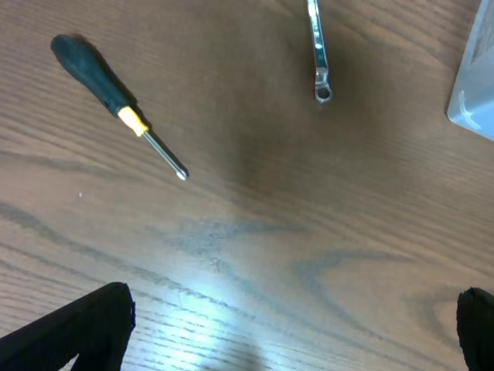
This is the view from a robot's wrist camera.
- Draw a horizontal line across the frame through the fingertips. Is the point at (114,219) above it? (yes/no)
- yes
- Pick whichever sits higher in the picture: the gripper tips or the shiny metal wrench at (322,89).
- the shiny metal wrench at (322,89)
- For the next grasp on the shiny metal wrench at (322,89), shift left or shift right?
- right
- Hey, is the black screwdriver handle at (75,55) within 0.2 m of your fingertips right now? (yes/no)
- no
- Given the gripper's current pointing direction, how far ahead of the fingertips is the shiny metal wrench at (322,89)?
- 23.4 cm
